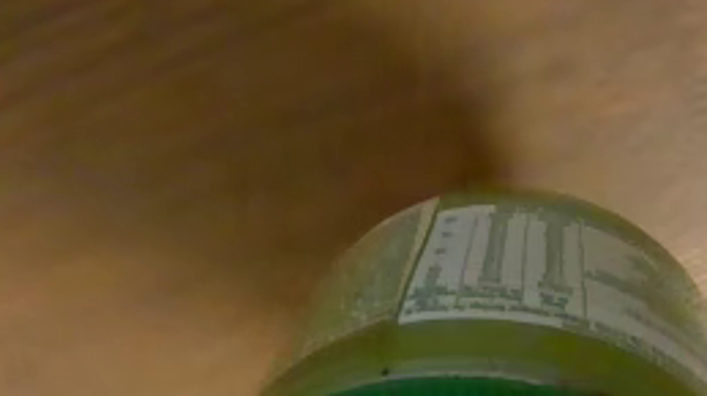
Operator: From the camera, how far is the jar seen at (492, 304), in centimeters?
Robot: 8.1 centimeters
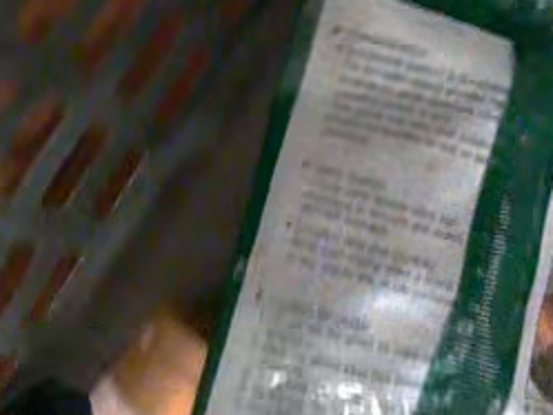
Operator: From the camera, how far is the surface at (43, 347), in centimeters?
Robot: 23.3 centimeters
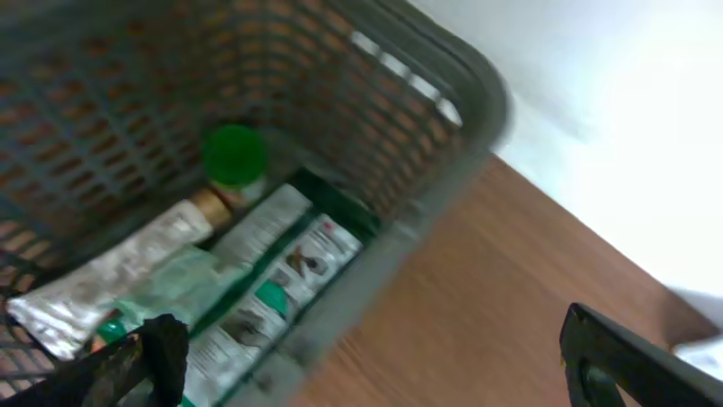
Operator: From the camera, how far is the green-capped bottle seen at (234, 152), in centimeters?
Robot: 40.3 centimeters
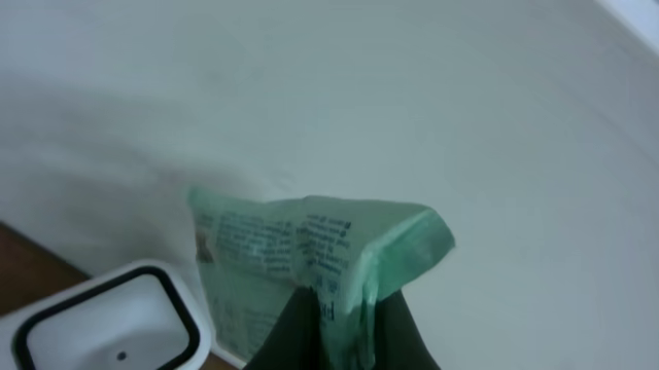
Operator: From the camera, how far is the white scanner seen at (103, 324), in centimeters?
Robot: 20.7 centimeters
